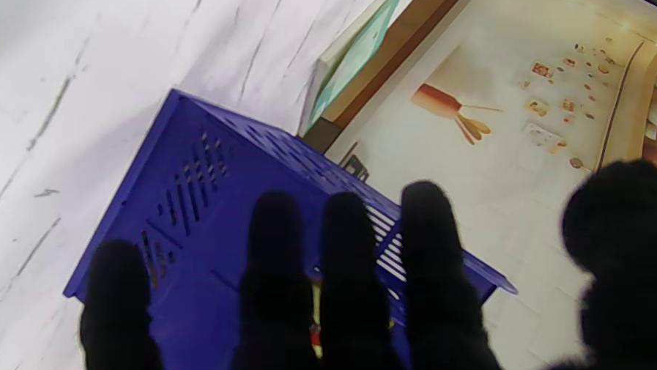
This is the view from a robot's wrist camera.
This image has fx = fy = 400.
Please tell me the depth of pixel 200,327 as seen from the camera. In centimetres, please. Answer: Depth: 24.2 centimetres.
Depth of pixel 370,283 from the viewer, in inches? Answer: Roughly 4.6 inches.
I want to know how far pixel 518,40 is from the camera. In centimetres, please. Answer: It's about 76.3 centimetres away.
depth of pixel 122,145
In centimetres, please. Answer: Estimated at 23.7 centimetres.
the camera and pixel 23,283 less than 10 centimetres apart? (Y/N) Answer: N
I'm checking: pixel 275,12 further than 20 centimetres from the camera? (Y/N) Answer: Y
